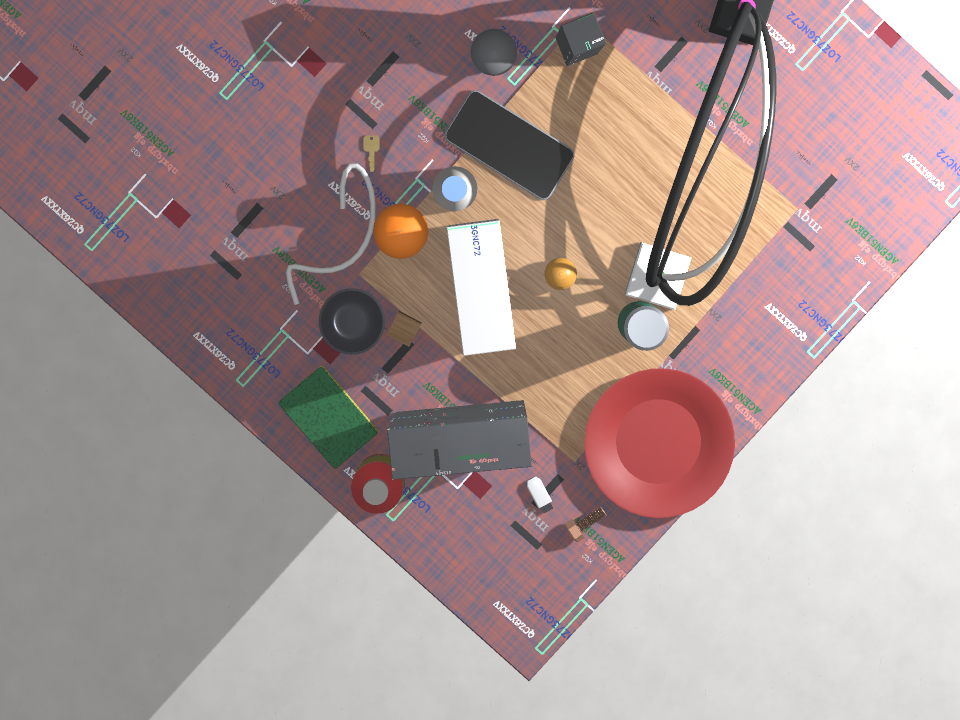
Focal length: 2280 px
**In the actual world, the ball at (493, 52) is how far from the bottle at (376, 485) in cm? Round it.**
54

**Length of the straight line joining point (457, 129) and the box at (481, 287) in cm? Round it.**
28

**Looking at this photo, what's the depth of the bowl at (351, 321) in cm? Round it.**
281

